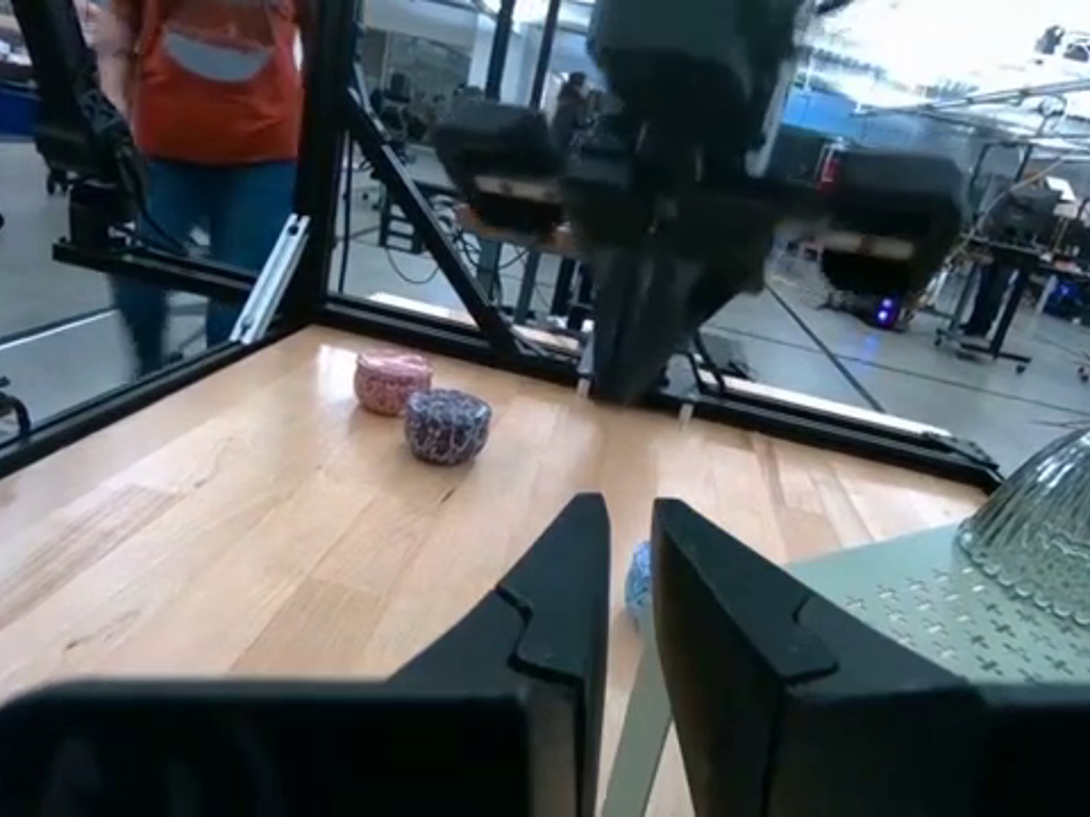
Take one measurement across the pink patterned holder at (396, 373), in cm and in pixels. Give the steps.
Actual size ≈ 5.2 cm
Edge pixels: (388, 413), (396, 352)
Size in the image = √((396 − 388)² + (413 − 352)²) = 62 px
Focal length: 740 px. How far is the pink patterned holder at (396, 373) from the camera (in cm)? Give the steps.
Depth = focal length × actual size / size in the image = 740 × 5.2 / 62 = 62.1 cm
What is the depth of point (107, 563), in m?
0.35
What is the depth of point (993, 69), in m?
4.47
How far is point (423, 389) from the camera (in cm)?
59.3
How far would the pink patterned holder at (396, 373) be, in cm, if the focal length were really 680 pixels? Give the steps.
Depth = focal length × actual size / size in the image = 680 × 5.2 / 62 = 57.0 cm
